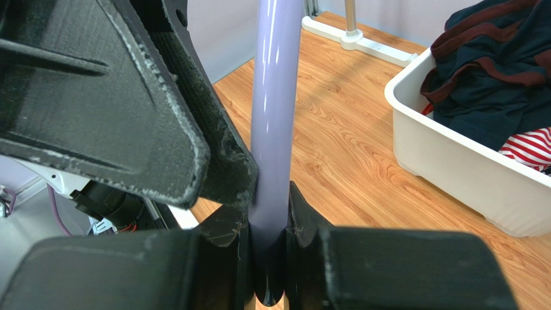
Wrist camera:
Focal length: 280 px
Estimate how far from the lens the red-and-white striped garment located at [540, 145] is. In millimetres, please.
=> Around 326 millimetres.
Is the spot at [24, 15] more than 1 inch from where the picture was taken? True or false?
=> True
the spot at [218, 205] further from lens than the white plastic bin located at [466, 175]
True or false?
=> True
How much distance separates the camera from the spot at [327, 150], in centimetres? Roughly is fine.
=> Looks like 57 centimetres.
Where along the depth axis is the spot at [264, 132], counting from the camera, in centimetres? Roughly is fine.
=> Roughly 7 centimetres.
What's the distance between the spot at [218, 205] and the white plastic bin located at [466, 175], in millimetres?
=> Around 417 millimetres.
